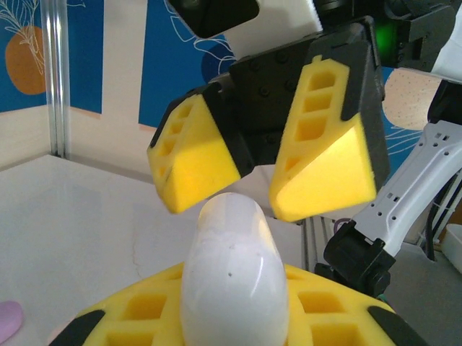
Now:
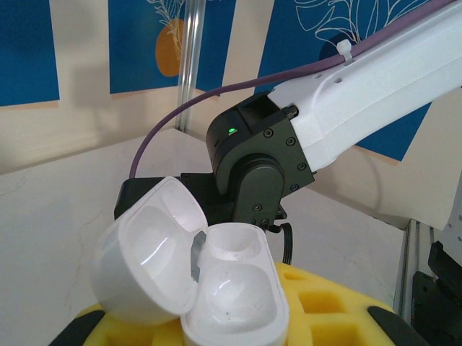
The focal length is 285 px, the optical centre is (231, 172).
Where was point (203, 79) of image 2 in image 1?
[77, 96]
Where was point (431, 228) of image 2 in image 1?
[322, 217]
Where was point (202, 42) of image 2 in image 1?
[70, 54]
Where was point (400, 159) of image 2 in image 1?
hidden
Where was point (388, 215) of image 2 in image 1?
hidden
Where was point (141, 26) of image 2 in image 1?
out of view
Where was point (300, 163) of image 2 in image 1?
moved
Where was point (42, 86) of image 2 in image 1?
out of view
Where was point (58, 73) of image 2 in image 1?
out of view
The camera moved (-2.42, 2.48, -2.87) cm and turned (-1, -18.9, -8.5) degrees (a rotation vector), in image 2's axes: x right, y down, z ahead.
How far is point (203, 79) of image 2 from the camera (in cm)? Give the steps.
Match in image 1: (77, 96)
Lens distortion: small
With the camera's turn undone = (77, 96) rotated by (1, 18.9, 8.5) degrees = (194, 85)
Disparity in x = 194 - 203 = -9 px, too small to triangulate
Depth ≈ 89.5 cm
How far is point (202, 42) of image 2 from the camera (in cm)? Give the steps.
Match in image 1: (70, 54)
Lens distortion: small
With the camera's turn undone = (70, 54) rotated by (1, 18.9, 8.5) degrees = (194, 47)
Disparity in x = 194 - 202 = -8 px, too small to triangulate
Depth ≈ 85.4 cm
